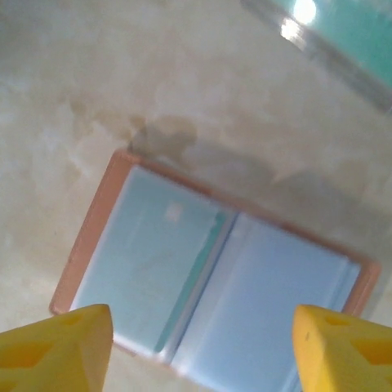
* **distance from fingertips to the card holder at 266,302:** 88 mm
